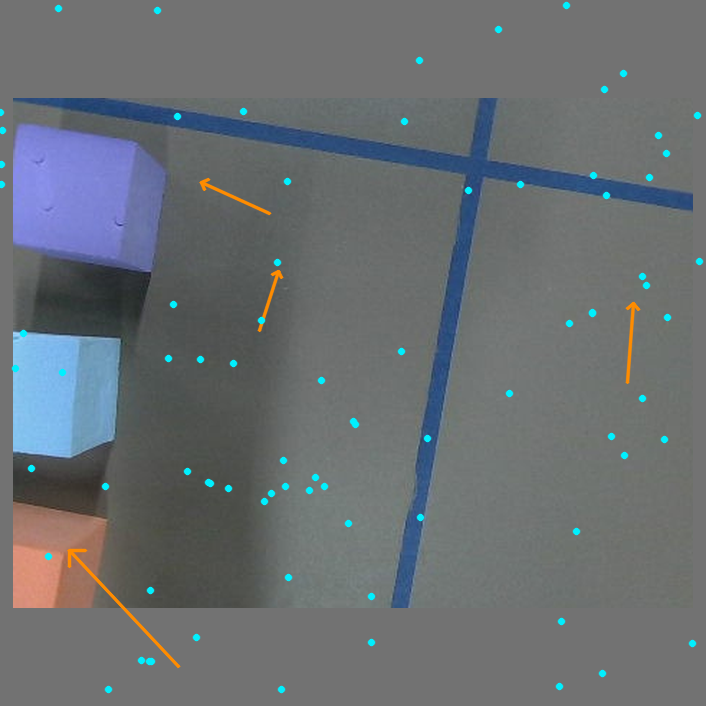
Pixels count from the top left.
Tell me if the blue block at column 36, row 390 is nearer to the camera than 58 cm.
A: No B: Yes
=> B
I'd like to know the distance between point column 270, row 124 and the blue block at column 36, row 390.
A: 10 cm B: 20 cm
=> B
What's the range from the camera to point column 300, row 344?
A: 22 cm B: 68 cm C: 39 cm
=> C
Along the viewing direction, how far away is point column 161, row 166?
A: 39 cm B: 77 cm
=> A
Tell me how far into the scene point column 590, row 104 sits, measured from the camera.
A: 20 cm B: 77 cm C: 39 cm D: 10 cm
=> C
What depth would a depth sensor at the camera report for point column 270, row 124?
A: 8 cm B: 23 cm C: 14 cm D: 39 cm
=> D
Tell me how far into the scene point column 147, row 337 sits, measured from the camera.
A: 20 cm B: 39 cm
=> B
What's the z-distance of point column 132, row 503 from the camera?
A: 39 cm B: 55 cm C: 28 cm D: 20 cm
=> A
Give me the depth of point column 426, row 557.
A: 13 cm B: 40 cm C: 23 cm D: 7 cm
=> B
